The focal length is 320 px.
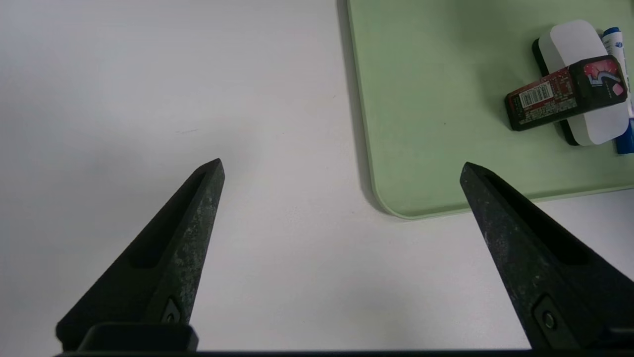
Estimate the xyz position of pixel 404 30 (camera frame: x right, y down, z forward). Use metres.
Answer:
(0.087, -0.147, 0.312)

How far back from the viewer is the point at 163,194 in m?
0.25

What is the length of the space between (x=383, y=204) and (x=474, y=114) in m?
0.14

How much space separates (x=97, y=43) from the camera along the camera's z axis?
24.9 centimetres

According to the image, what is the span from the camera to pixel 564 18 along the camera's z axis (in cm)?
36.3

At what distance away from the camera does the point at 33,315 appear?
22.0 centimetres

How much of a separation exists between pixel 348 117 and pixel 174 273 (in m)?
0.23

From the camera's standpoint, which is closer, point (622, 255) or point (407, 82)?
point (407, 82)

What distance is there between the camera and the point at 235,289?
0.25 metres

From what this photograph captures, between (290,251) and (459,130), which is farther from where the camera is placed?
(459,130)

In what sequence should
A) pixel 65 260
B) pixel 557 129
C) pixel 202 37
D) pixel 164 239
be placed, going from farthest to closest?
pixel 557 129, pixel 202 37, pixel 65 260, pixel 164 239

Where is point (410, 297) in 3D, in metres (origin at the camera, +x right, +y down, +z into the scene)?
(0.084, 0.104, 0.284)

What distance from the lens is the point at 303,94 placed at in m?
0.28

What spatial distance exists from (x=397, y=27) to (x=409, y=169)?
0.14m

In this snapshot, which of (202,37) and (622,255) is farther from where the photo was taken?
(622,255)

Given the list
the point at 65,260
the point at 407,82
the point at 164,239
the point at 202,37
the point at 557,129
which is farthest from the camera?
the point at 557,129

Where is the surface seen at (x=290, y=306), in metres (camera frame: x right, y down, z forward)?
(-0.021, 0.103, 0.260)

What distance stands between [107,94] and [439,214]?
0.29m

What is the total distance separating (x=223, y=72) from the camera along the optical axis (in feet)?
0.88

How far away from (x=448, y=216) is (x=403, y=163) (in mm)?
67

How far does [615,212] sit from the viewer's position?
1.141 ft

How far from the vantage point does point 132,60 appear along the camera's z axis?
254mm

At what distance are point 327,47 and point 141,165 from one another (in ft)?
0.62
